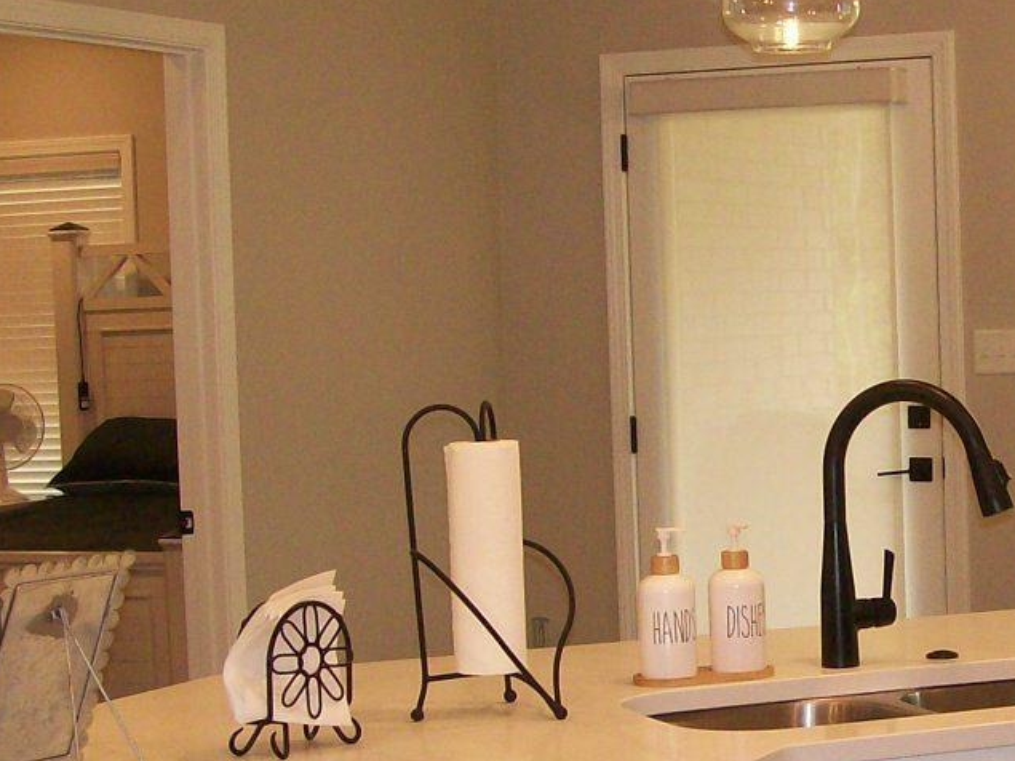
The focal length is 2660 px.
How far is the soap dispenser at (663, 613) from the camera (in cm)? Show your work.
Opposite edges: (666, 527), (668, 681)
Actual size ~ 20.1 cm
Size in pixels = sqrt((668 - 666)**2 + (681 - 527)**2) = 154 px
Depth = focal length * actual size / size in pixels = 2660 * 20.1 / 154 = 347.2 cm
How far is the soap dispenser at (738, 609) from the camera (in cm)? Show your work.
Opposite edges: (734, 524), (740, 677)
Actual size ~ 20.3 cm
Size in pixels = sqrt((740 - 734)**2 + (677 - 524)**2) = 153 px
Depth = focal length * actual size / size in pixels = 2660 * 20.3 / 153 = 352.9 cm
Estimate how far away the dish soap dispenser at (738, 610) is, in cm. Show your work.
Opposite edges: (733, 523), (741, 677)
Actual size ~ 20.4 cm
Size in pixels = sqrt((741 - 733)**2 + (677 - 523)**2) = 154 px
Depth = focal length * actual size / size in pixels = 2660 * 20.4 / 154 = 352.4 cm
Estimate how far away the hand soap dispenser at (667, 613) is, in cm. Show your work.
Opposite edges: (664, 526), (667, 681)
Actual size ~ 20.3 cm
Size in pixels = sqrt((667 - 664)**2 + (681 - 526)**2) = 155 px
Depth = focal length * actual size / size in pixels = 2660 * 20.3 / 155 = 348.4 cm
